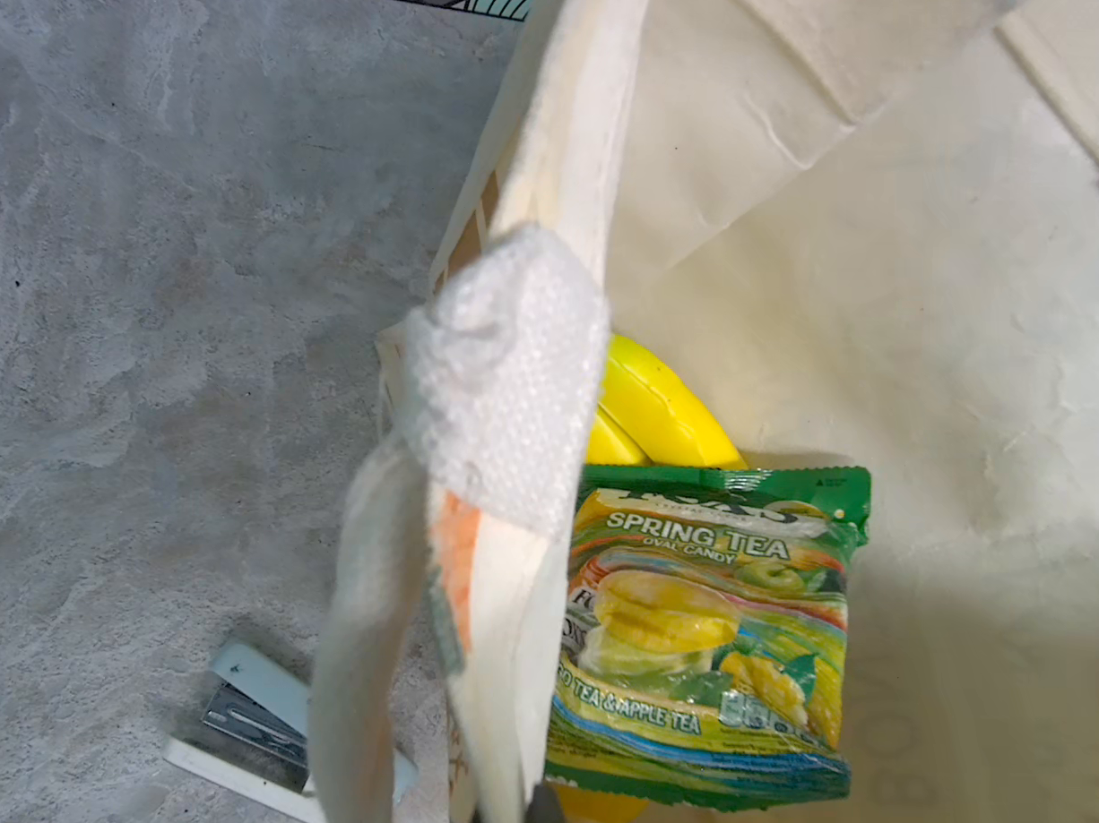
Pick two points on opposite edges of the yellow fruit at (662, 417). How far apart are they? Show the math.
Actual size ≈ 3.3 cm
Endpoints: (636, 443), (690, 391)
Size in pixels = √((690 - 636)² + (443 - 391)²) = 75 px
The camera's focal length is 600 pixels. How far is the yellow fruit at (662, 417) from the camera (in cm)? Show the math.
Depth = focal length · actual size / size in pixels = 600 · 3.3 / 75 = 26.4 cm
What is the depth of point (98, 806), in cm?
26.1
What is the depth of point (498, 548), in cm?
7.2
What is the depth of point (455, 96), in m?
0.44
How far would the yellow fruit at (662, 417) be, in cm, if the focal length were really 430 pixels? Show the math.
Depth = focal length · actual size / size in pixels = 430 · 3.3 / 75 = 18.9 cm
